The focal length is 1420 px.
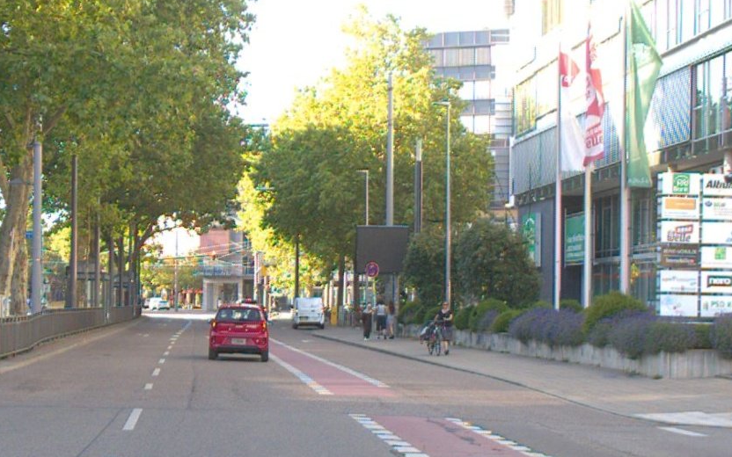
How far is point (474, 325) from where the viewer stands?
49.9 metres

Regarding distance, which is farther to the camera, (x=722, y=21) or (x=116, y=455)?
(x=722, y=21)

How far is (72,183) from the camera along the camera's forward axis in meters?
65.6

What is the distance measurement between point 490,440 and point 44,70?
13030 mm

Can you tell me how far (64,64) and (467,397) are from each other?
9590mm

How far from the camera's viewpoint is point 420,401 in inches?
916

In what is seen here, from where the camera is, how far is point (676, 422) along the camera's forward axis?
21.6 m

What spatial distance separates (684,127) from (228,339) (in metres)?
22.8

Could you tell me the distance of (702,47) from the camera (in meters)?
51.0

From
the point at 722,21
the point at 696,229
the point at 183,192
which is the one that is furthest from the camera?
the point at 183,192

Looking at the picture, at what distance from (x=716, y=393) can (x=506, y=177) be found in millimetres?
54783

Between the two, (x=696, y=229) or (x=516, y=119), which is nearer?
(x=696, y=229)

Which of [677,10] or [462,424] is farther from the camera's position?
[677,10]

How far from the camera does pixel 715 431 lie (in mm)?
19803

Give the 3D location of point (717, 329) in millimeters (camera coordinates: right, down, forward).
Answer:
(7297, 2020, 30592)

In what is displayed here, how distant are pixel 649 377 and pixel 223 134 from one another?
4919 cm

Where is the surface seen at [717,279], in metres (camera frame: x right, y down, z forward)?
(7.45, 1.05, 31.35)

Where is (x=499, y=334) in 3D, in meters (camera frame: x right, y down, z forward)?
(4.24, 3.26, 46.32)

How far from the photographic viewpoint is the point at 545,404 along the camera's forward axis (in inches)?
938

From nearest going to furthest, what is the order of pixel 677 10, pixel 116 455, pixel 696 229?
pixel 116 455, pixel 696 229, pixel 677 10

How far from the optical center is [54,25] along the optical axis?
27.6m

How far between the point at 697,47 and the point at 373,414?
35.3 m

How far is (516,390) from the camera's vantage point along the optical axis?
2724 cm
